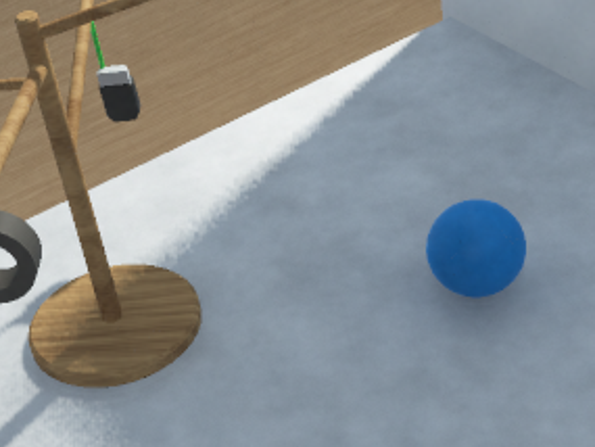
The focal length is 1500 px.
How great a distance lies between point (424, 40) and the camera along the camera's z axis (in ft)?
4.405

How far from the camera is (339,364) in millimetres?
1017

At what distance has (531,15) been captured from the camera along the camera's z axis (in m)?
1.263

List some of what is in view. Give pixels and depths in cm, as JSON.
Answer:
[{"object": "plug", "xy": [117, 92], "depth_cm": 110.3}, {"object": "ball", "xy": [477, 247], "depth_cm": 100.9}]

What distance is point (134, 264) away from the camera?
3.670 feet
